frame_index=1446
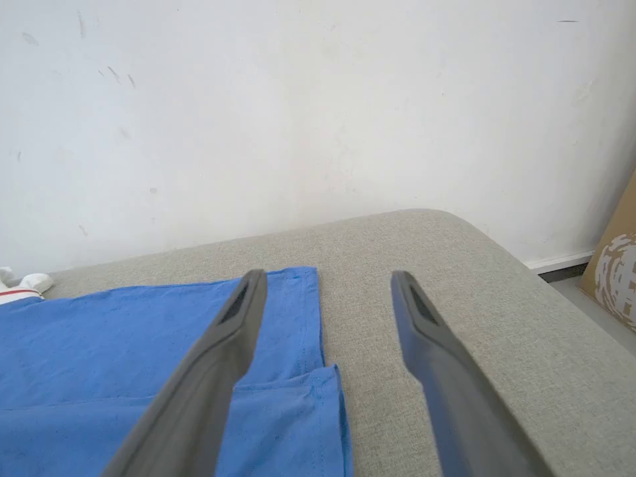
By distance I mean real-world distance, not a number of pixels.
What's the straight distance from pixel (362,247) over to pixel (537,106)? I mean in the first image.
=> About 16.8 inches
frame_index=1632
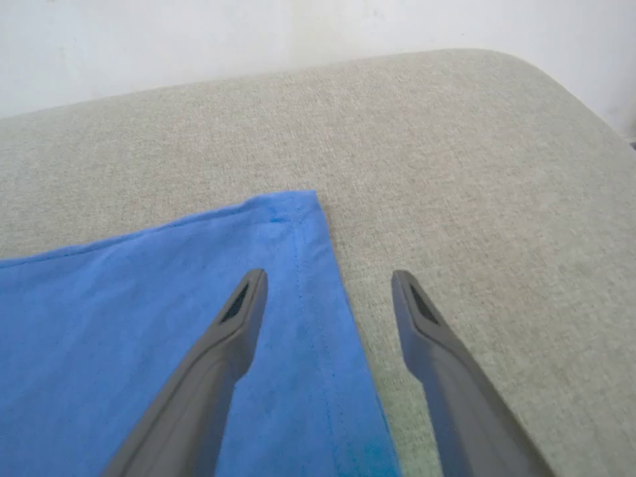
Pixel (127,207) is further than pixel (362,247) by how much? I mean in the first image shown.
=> About 4.5 inches
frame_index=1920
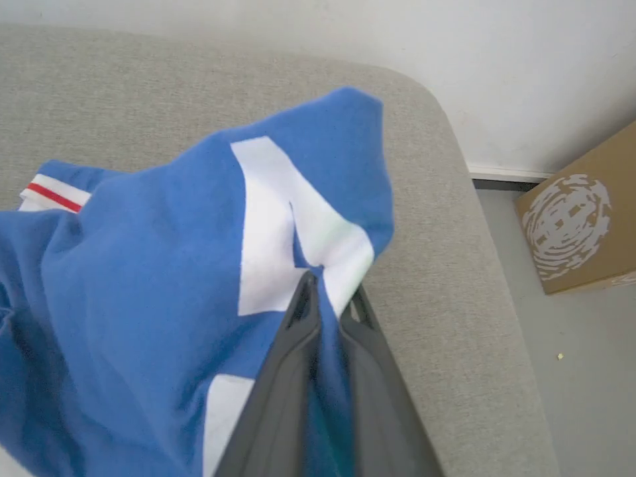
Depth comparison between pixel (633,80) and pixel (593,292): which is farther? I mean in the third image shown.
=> Pixel (593,292)
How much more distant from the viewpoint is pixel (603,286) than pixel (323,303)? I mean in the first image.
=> About 14.8 inches
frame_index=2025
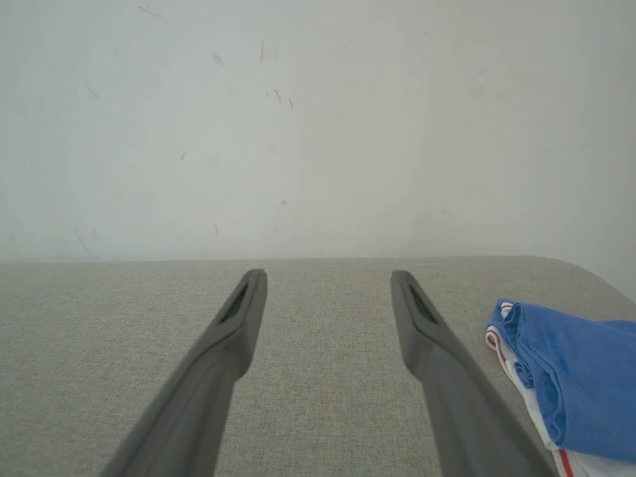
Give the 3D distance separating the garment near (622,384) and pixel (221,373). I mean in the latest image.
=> About 10.8 inches
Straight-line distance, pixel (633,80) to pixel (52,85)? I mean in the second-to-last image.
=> About 30.3 inches
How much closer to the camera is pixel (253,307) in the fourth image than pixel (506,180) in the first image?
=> 20.5 inches
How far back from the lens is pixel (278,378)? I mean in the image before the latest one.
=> About 2.6 inches
